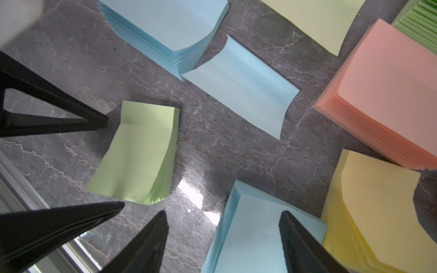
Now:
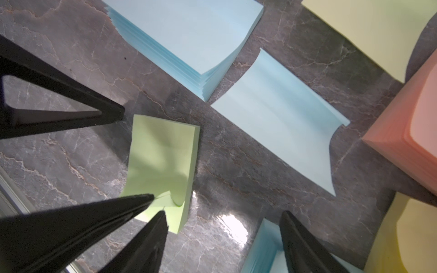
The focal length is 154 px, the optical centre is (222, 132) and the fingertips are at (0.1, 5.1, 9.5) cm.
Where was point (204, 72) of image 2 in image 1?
[177, 50]
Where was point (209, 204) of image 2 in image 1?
[189, 171]
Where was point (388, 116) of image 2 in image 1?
[330, 85]
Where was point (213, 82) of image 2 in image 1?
[189, 64]
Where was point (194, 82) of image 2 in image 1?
[170, 60]
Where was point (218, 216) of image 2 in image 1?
[197, 180]
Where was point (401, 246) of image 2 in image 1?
[344, 190]
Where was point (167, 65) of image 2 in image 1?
[149, 49]
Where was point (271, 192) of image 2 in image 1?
[241, 157]
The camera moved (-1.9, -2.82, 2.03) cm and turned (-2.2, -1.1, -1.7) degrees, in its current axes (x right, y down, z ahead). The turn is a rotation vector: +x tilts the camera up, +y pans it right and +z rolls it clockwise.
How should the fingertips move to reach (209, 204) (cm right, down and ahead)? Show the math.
Same point in image 1: (189, 171)
Lens distortion: small
With the camera's turn undone = (189, 171) rotated by (2.2, 1.1, 1.7) degrees = (191, 164)
Shift in y = 164 - 204 = -40 px
Pixels from centre = 164 - 132 = 32 px
Depth = (focal length × move down - pixels from centre × move ahead) / shift = (154 × (-2.82) - 32 × 2.03) / (-40) = (-434.28 - 64.96) / (-40) = -499.24 / (-40) = 12.5 cm
Right of the camera ≈ -1.0 cm
Down from the camera ≈ 5.5 cm
Offset = (right, down, depth) - fingertips = (-1.0, 5.5, 12.5) - (0.1, 5.1, 9.5) = (-1.1, 0.4, 3.0) cm
Between the fingers? no
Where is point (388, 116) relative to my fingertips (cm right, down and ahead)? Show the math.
Same point in image 1: (330, 85)
Lens distortion: small
With the camera's turn undone = (330, 85) rotated by (2.2, 1.1, 1.7) degrees = (337, 81)
Shift in x = 337 - 388 = -51 px
Pixels from centre = 337 - 222 = 115 px
Depth = (focal length × move right - pixels from centre × move ahead) / shift = (154 × (-1.9) - 115 × 2.03) / (-51) = (-292.6 - 233.45) / (-51) = -526.05 / (-51) = 10.3 cm
Right of the camera = (x - centre x) × depth / focal length = (388 - 222) × 10.3 / 154 = 11.1 cm
Down from the camera = (y - centre y) × depth / focal length = (116 - 132) × 10.3 / 154 = -1.1 cm
Offset = (right, down, depth) - fingertips = (11.1, -1.1, 10.3) - (0.1, 5.1, 9.5) = (11.0, -6.2, 0.8) cm
Between the fingers? no
